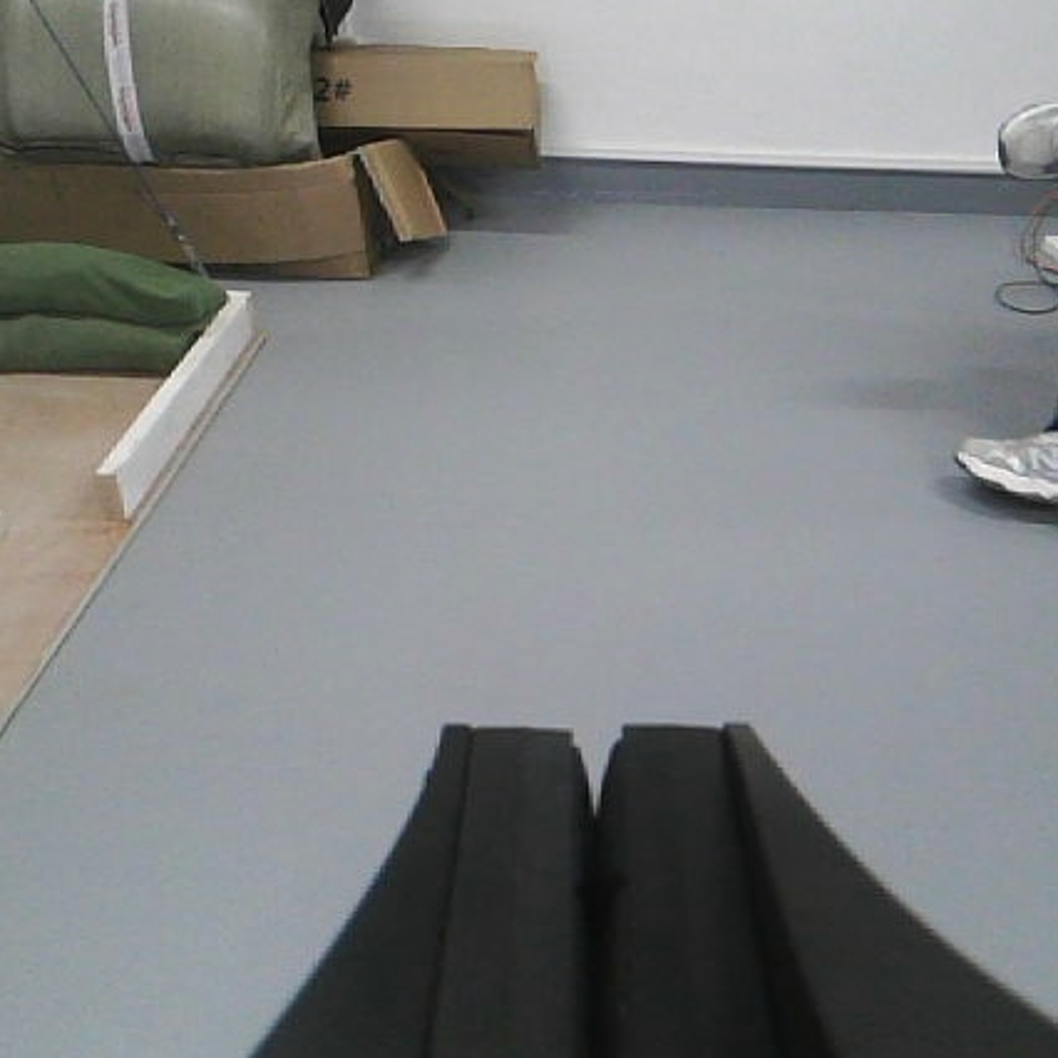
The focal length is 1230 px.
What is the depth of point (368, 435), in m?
2.034
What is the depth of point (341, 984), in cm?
9.8
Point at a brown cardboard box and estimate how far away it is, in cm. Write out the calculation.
Pixel: (465, 105)
Endpoints: (425, 48), (425, 162)
Apparent span = 162 - 48 = 114 px
True span ≈ 23.9 cm
Depth = focal length × true span / apparent span = 1230 × 23.9 / 114 = 257.9 cm
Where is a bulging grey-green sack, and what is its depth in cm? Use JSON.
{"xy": [224, 6], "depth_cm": 237.5}
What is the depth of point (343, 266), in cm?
259.0
